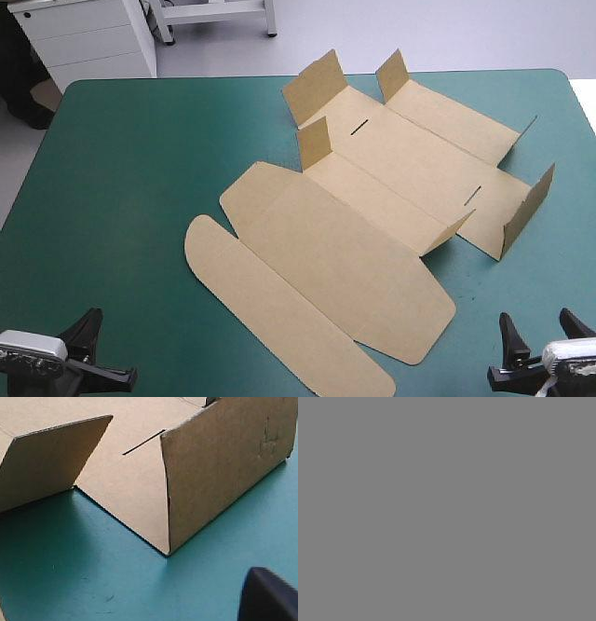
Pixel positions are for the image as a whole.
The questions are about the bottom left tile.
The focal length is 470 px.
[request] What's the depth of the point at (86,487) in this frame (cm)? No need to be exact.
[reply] 39
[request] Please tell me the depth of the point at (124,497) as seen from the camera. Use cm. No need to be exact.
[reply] 39
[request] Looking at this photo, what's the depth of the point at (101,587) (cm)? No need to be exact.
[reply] 32
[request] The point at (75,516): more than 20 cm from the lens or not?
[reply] yes
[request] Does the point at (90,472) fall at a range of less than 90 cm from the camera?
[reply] yes
